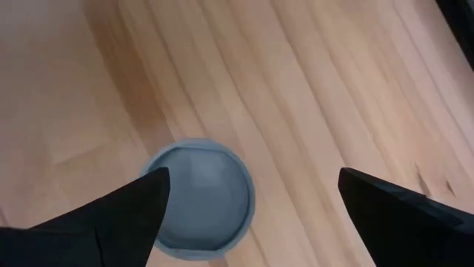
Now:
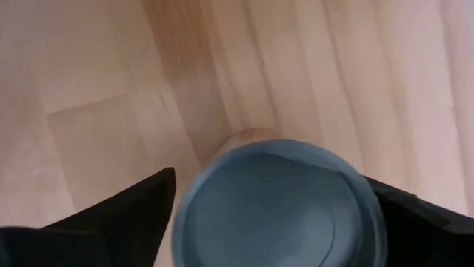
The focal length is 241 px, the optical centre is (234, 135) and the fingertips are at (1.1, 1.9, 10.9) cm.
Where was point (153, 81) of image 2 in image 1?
[127, 131]
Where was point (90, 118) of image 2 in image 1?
[89, 165]
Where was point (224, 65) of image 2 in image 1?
[172, 116]
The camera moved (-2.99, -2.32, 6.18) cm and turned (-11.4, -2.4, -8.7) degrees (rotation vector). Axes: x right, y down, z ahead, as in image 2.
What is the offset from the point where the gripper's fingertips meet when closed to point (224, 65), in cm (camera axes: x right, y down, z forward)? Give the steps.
In image 1: (172, 116)
Lens distortion: small
With the camera's turn undone = (172, 116) rotated by (11.4, 2.4, 8.7) degrees = (188, 58)
Disparity in x = 188 - 224 = -36 px
Pixels from centre = 188 - 234 = -46 px
Depth = (focal length * move right - pixels from centre * move ahead) / disparity = (241 * (-2.99) - (-46) * 6.18) / (-36) = (-720.59 - (-284.28)) / (-36) = -436.31 / (-36) = 12.1 cm
Right of the camera = (x - centre x) * depth / focal length = (224 - 234) * 12.1 / 241 = -0.5 cm
Down from the camera = (y - centre y) * depth / focal length = (65 - 135) * 12.1 / 241 = -3.5 cm
Offset = (right, down, depth) - fingertips = (-0.5, -3.5, 12.1) - (1.1, 1.9, 10.9) = (-1.6, -5.4, 1.2) cm
Would the fingertips close on that exact spot? no
